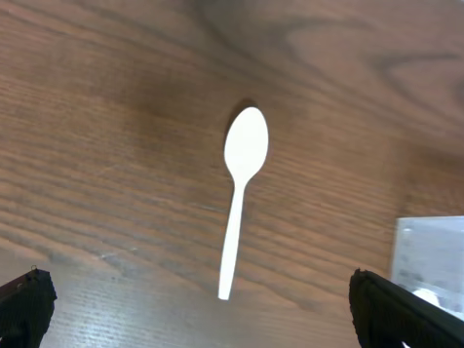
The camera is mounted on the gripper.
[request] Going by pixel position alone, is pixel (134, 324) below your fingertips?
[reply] yes
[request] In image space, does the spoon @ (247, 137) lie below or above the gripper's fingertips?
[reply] above
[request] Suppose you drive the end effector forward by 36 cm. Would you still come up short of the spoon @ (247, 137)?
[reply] no
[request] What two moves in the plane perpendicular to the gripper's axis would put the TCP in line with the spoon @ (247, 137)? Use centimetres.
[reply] right by 4.5 cm; down by 2.5 cm
